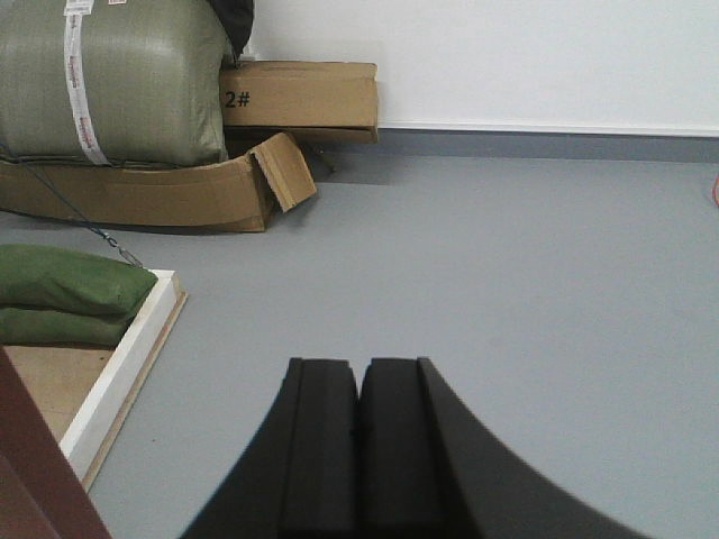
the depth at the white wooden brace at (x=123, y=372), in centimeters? 121.8
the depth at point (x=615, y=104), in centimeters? 198.2
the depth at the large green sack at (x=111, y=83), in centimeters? 150.2
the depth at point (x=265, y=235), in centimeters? 175.8
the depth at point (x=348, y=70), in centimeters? 183.7
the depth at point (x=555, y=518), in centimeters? 7.9
